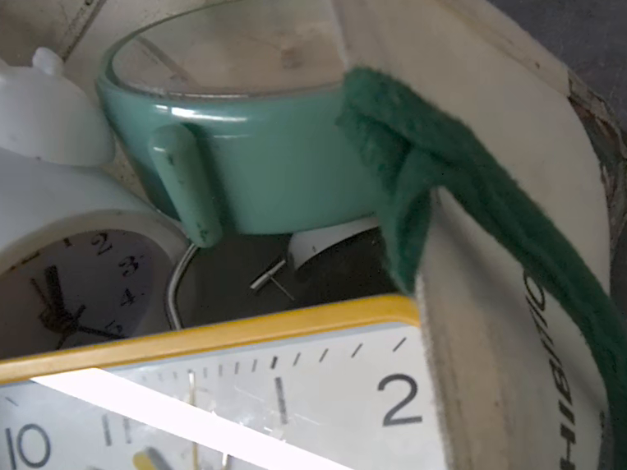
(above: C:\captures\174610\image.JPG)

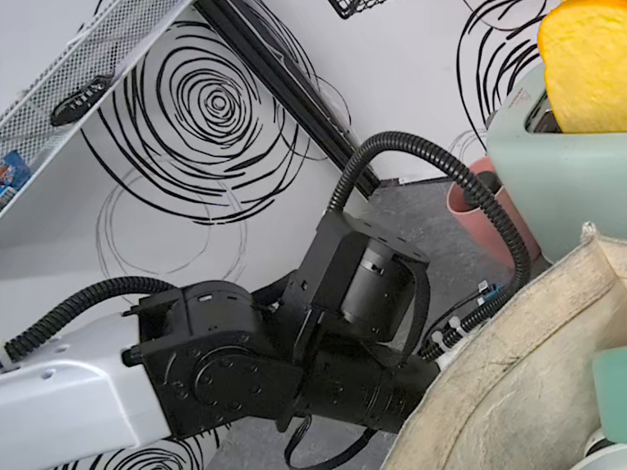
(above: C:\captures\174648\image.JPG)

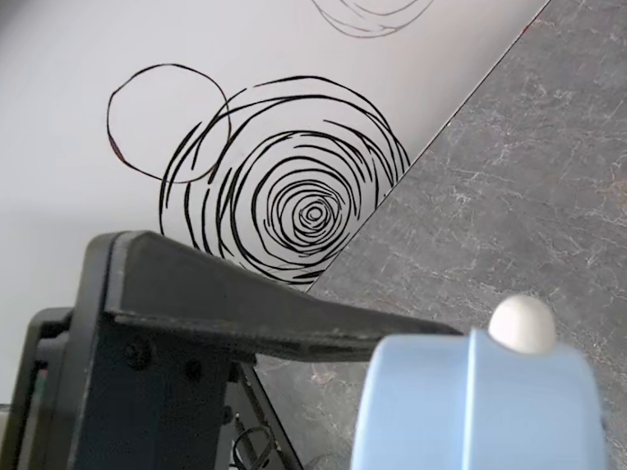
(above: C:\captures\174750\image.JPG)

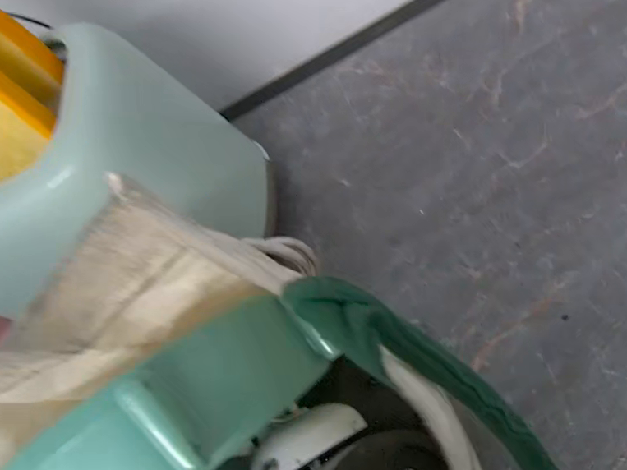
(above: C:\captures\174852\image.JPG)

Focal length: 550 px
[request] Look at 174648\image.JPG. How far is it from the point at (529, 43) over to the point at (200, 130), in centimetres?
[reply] 48.1 cm
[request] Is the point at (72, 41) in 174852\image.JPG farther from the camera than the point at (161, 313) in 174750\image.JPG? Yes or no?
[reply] yes
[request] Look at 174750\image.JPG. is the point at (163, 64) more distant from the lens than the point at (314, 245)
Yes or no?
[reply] no
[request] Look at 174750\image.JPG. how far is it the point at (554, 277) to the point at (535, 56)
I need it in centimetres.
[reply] 29.5 cm
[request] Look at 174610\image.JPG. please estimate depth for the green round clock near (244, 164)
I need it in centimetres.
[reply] 17.4 cm
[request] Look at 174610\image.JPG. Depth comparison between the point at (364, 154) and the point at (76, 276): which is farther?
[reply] the point at (76, 276)
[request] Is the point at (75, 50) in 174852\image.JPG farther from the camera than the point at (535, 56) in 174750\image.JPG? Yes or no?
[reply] no
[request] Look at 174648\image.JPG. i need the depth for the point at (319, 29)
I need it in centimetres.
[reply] 86.4 cm
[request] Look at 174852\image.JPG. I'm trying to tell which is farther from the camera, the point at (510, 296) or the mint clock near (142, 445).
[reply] the point at (510, 296)
